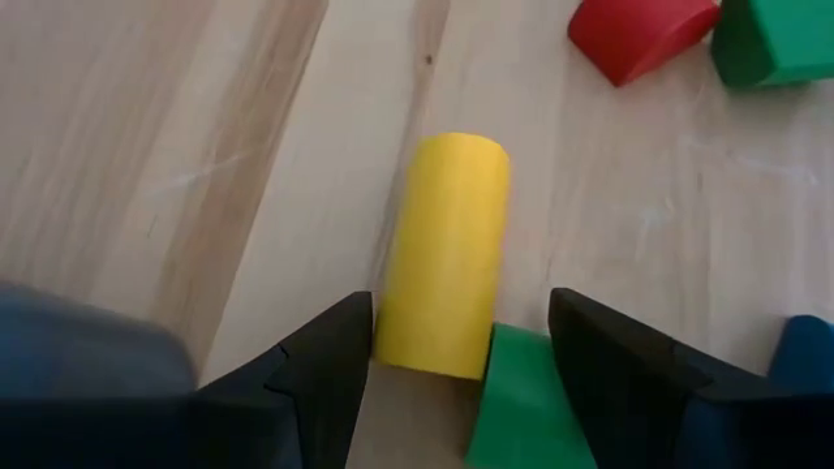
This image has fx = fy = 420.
Question: To get the tool pointing straight at the green block, which way do I go and by how much? Answer in centimeters.
Answer: right: 1.2cm and down: 0.9cm

Question: For alignment with the yellow cylinder, how should the TCP move sideways and vertically in the tool frame? Answer in centimeters.
Answer: left: 0.5cm and up: 1.7cm

